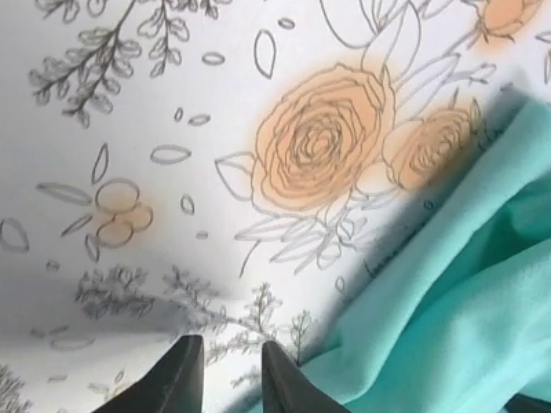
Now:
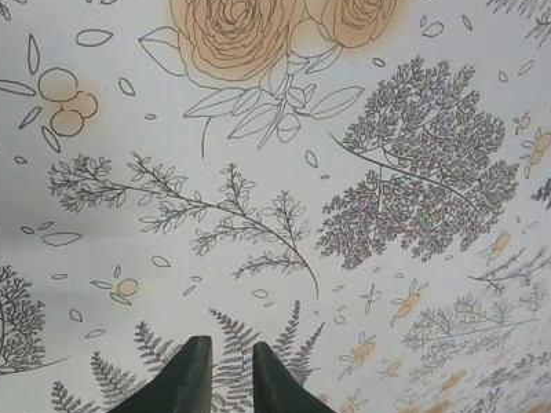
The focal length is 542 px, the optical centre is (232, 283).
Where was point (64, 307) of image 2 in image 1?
[51, 408]
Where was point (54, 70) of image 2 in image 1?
[118, 182]
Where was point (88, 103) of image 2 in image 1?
[143, 217]
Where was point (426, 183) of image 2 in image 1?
hidden
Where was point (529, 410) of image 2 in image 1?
out of view
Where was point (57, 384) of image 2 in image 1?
out of view
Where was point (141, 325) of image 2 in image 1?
out of view
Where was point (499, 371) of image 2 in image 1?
out of view
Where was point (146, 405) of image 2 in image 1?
on the gripper
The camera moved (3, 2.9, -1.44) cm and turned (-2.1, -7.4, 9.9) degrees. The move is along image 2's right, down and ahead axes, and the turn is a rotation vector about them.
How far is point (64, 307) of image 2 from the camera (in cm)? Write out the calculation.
In image 1: (51, 408)
Lens distortion: small
Corrected for the turn = (51, 408) rotated by (2.1, 7.4, -9.9) degrees = (148, 406)
Disparity in y = 406 - 307 = 99 px
Pixels from centre = 406 - 283 = 123 px
Depth = (focal length · move down - pixels from centre · move ahead) / disparity = (542 · 2.9 - 123 · (-1.44)) / 99 = (1571.8 - (-177.12)) / 99 = 1748.92 / 99 = 17.7 cm
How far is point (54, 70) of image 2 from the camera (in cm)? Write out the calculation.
In image 1: (118, 182)
Lens distortion: small
Corrected for the turn = (118, 182) rotated by (2.1, 7.4, -9.9) degrees = (172, 179)
Disparity in x = 172 - 54 = 118 px
Pixels from centre = 172 - 232 = -60 px
Depth = (focal length · move right - pixels from centre · move ahead) / disparity = (542 · 3 - (-60) · (-1.44)) / 118 = (1626 - 86.4) / 118 = 1539.6 / 118 = 13.0 cm
